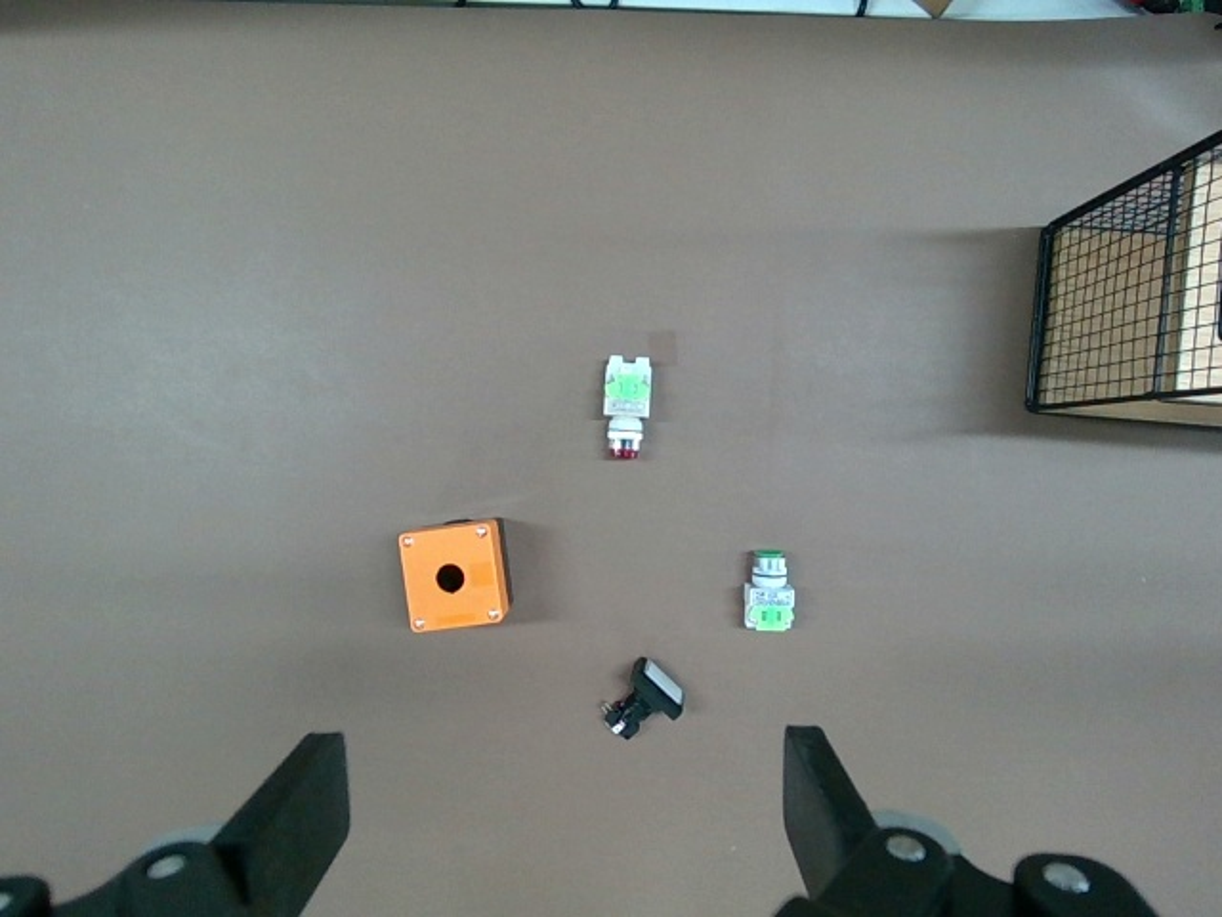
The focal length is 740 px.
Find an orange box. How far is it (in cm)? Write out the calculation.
Pixel: (455, 564)
Edges: (405, 582), (506, 569)
Apparent size = √((506 − 405)² + (582 − 569)²) = 102 px
Actual size ≈ 7.8 cm
Distance from the camera = focal length × actual size ÷ apparent size = 740 × 7.8 ÷ 102 = 56.6 cm
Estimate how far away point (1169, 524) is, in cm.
62.4
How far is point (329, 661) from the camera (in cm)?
63.0
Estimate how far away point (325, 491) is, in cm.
62.7
